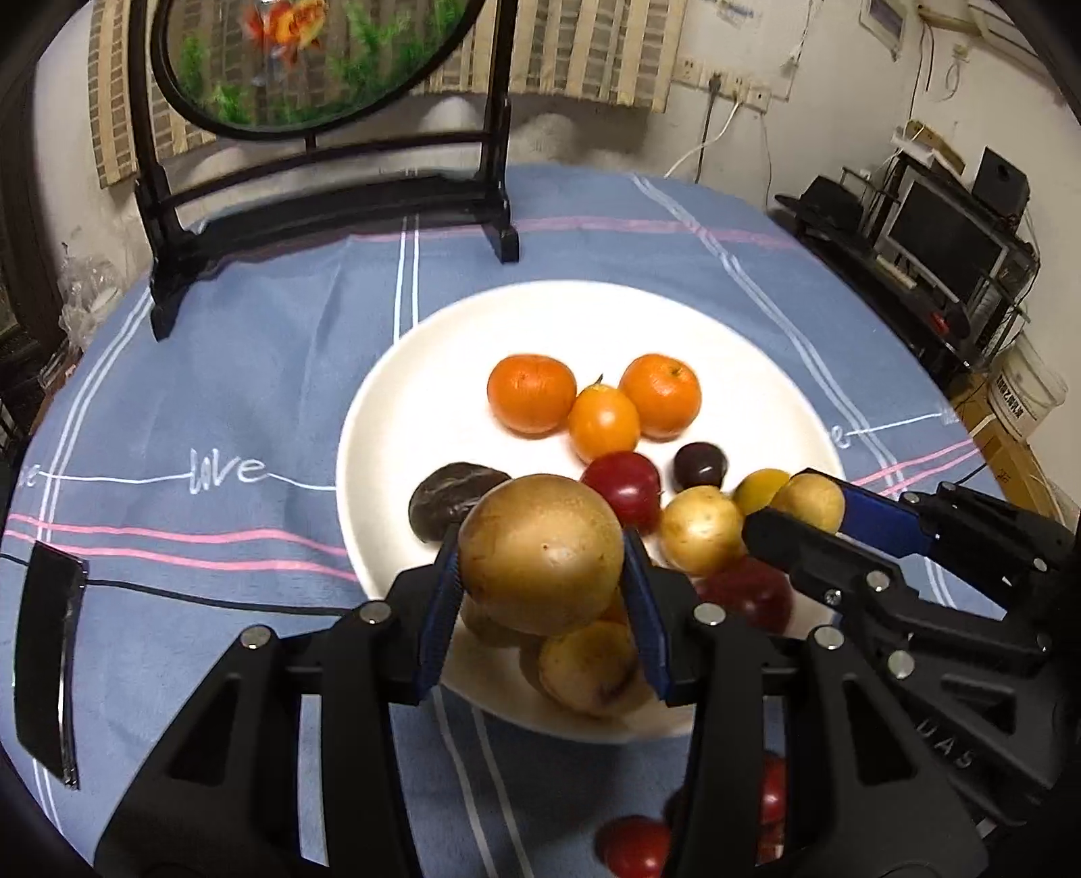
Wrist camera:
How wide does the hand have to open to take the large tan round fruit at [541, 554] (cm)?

4.4 cm

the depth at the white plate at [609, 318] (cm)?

26.0 cm

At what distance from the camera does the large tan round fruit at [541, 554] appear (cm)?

9.6 cm

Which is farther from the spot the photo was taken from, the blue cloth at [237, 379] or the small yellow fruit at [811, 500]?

the blue cloth

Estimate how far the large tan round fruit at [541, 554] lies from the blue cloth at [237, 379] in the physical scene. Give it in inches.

9.4 in

